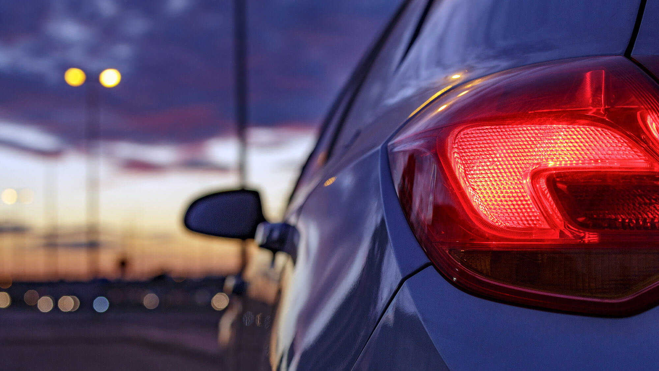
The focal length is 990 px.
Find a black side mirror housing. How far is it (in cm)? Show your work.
Location: (226, 214)
Endpoints: (183, 218), (262, 211)
Apparent size = sqrt((262 - 183)^2 + (218 - 211)^2) = 79 px
Actual size ≈ 21.0 cm
Depth = focal length * actual size / apparent size = 990 * 21.0 / 79 = 263.2 cm
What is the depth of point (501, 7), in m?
1.560
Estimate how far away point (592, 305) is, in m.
1.288
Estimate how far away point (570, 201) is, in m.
1.324
